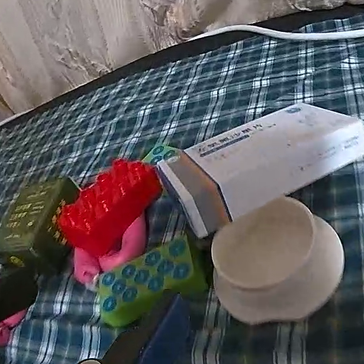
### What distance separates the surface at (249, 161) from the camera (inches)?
approx. 7 in

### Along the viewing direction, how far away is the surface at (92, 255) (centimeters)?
approx. 21 cm

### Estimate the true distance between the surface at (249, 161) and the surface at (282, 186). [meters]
approx. 0.02 m

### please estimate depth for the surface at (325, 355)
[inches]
approx. 5 in

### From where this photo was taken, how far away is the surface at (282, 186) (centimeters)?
approx. 17 cm

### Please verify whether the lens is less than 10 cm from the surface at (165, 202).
no

